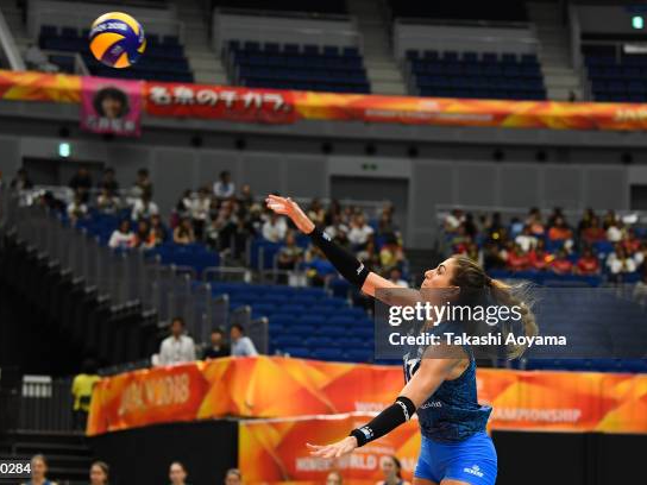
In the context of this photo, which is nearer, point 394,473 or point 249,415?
point 394,473

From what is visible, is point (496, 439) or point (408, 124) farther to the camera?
point (408, 124)

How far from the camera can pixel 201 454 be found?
2039cm

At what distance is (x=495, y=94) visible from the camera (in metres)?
44.4

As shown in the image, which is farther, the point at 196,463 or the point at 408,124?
the point at 408,124

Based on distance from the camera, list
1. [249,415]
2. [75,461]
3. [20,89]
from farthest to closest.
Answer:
[20,89]
[75,461]
[249,415]

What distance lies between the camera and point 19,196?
108 feet

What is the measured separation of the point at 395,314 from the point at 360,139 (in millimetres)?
33466

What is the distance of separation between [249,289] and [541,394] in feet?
27.7

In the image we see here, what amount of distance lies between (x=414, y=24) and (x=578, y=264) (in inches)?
671

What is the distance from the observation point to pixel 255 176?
42.4 metres

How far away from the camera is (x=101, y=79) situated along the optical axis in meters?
39.4

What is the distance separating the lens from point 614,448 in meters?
18.1

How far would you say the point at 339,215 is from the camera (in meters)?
33.6

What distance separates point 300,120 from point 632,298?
2517 centimetres

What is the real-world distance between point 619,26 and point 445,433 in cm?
4164

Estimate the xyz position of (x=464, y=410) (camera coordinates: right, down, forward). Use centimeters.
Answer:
(80, 95, 836)

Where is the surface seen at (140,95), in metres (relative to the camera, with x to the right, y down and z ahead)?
(-4.97, -4.00, 40.14)

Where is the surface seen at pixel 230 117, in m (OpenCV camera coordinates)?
(-2.60, -3.50, 41.10)

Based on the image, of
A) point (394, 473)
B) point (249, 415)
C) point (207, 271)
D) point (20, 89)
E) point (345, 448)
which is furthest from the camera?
point (20, 89)

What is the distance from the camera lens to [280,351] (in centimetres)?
2424

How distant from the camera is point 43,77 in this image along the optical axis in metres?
39.2

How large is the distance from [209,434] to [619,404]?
592 cm
